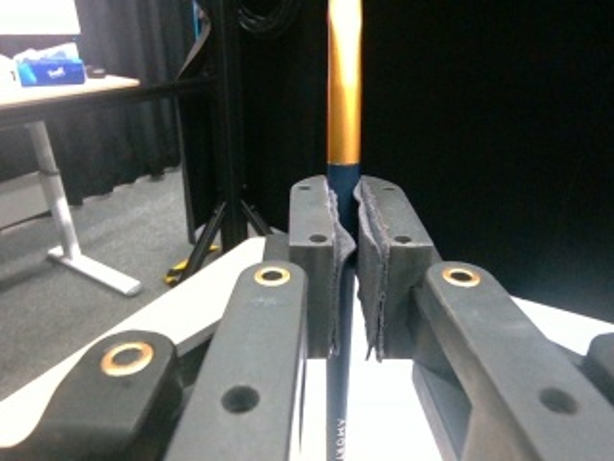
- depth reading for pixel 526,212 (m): 0.844
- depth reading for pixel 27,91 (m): 1.038
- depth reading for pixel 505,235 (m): 0.883
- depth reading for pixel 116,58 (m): 2.150
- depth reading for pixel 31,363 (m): 1.207
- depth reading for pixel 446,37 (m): 0.835
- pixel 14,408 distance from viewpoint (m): 0.337
